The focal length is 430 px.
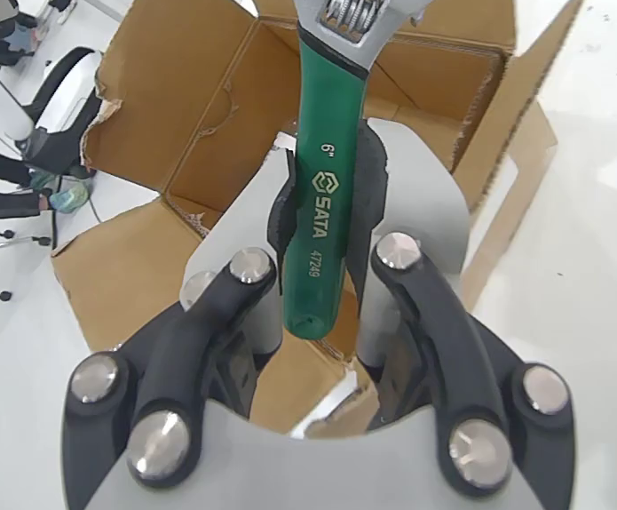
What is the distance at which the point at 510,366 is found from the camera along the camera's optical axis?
78 millimetres

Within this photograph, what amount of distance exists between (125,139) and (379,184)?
390mm

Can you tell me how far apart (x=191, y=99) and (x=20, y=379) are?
2.311 metres

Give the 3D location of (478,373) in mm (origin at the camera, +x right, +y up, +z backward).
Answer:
(27, -19, -71)

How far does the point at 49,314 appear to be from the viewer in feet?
7.255

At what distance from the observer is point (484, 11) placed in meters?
0.238

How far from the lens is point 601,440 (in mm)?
333

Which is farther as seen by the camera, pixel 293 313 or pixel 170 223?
pixel 170 223

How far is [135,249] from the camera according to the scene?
1.335ft

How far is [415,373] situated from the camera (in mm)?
81

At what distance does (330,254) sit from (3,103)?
2.430 meters

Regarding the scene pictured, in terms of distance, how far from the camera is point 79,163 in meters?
2.214

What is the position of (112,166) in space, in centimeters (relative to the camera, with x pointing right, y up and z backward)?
(-20.0, 8.7, -42.7)

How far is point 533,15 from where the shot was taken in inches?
15.79

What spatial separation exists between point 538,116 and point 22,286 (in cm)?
278.7

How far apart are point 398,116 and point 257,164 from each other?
0.607 ft

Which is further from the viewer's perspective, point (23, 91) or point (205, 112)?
point (23, 91)

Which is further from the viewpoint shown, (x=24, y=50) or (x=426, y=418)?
(x=24, y=50)

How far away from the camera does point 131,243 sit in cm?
41.3

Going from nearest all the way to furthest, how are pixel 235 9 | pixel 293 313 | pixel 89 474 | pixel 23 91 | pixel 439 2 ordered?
pixel 89 474, pixel 293 313, pixel 439 2, pixel 235 9, pixel 23 91

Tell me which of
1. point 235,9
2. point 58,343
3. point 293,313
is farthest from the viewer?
point 58,343

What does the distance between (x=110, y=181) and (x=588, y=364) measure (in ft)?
7.555

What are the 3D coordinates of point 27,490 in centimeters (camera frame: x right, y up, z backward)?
(-117.3, -96.9, -198.4)
